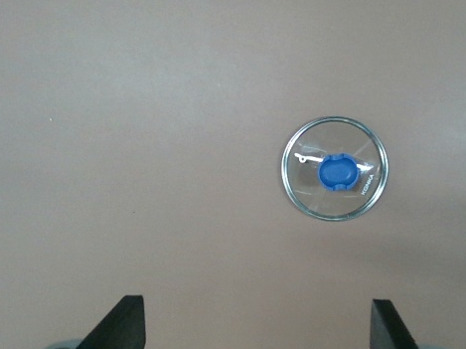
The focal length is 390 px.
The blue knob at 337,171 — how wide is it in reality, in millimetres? My estimate is 61 mm.
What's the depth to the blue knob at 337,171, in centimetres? That's 57.8 cm.
